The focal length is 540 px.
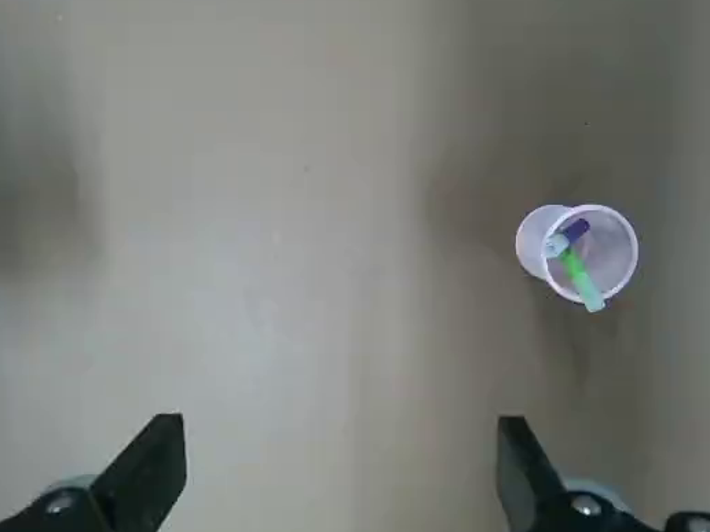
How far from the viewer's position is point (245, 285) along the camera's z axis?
0.581m

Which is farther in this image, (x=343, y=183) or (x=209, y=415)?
(x=209, y=415)

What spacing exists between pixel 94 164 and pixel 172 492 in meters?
0.507

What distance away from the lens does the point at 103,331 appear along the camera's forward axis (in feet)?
1.936

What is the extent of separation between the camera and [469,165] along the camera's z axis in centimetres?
56.0

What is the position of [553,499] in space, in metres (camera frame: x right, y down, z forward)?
(0.038, 0.045, 0.102)

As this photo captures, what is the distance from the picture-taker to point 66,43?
1.766 feet

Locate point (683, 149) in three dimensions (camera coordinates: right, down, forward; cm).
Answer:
(35.3, -12.6, 55.5)

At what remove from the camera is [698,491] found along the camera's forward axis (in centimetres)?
62.3

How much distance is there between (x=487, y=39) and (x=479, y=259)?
0.230m

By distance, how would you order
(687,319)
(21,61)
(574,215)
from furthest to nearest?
(687,319) > (21,61) > (574,215)

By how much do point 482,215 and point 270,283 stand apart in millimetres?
240

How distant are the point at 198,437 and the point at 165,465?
51.7 centimetres

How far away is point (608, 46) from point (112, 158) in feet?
1.739

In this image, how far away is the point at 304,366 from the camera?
0.597 metres

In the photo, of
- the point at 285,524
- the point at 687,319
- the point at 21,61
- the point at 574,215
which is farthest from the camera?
the point at 285,524

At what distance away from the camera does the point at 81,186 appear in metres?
0.563

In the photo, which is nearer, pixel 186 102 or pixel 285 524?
pixel 186 102

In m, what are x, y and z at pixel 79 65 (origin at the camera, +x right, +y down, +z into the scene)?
(-0.280, -0.204, 0.542)

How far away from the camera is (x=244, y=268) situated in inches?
22.77

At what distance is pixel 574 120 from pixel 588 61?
62mm

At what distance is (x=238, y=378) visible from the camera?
0.600m

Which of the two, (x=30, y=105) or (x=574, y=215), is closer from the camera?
(x=574, y=215)
